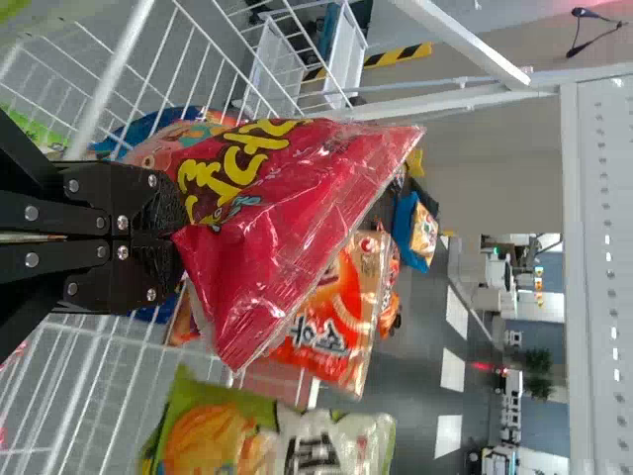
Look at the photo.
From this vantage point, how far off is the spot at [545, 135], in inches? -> ~56.9 in.
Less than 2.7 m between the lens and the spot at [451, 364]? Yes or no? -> No.
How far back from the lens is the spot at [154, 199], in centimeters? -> ~14.4 cm.
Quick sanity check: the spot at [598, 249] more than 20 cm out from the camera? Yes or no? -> Yes.
